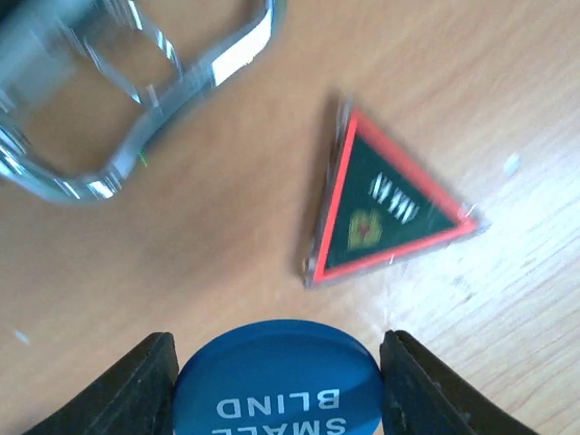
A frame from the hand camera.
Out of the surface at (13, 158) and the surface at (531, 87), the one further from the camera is the surface at (531, 87).
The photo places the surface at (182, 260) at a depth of 151 millimetres.
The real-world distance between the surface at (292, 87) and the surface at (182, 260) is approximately 74 millimetres.
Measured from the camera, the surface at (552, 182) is 153 millimetres away.
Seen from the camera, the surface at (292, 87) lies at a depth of 139 millimetres.
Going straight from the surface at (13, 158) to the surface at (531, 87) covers 171 millimetres.
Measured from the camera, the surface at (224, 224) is 149 millimetres away.
